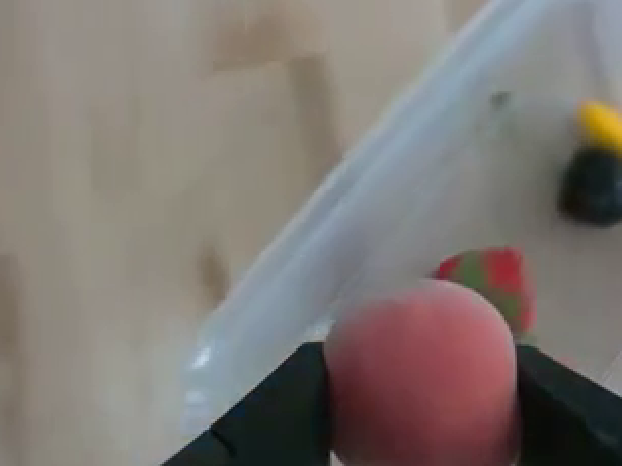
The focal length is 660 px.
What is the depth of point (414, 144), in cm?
21.8
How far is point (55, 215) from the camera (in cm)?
20.9
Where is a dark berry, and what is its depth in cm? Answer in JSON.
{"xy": [602, 181], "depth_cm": 19.7}
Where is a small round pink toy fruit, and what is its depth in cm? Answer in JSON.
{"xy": [422, 345], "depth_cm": 9.1}
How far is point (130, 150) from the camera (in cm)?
21.2
